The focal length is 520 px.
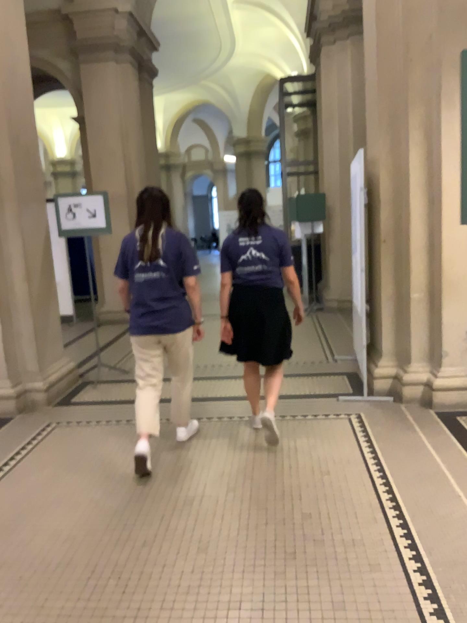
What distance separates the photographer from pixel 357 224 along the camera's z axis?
4.13m

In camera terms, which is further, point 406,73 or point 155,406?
point 406,73

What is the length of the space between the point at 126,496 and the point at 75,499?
29 cm

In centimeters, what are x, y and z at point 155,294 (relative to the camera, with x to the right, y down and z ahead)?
(-46, -6, 313)

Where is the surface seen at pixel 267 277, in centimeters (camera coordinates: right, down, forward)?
(23, -18, 338)

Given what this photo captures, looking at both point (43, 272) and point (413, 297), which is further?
point (43, 272)

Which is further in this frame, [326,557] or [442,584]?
[326,557]

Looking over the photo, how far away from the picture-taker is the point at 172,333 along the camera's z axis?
3.19 metres

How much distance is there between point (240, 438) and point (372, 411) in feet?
3.52

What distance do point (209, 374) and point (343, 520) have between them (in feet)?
8.52

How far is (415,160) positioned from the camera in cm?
382

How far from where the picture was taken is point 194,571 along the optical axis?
7.35 feet

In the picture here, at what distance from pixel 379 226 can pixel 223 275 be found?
1.50 meters

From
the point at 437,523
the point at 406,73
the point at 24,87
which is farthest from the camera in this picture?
the point at 24,87

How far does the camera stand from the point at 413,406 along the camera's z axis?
3.99 m

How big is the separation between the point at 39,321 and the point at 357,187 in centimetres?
296

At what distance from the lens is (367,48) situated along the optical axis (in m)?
4.06

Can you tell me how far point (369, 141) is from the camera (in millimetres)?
4207

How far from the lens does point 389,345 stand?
427 centimetres

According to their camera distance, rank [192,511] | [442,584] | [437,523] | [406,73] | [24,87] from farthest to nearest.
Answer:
1. [24,87]
2. [406,73]
3. [192,511]
4. [437,523]
5. [442,584]

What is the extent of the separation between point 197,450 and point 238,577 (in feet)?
4.21

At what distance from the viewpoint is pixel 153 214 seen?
10.3 ft

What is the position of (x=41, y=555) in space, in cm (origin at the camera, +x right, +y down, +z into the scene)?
(-88, 115, 241)
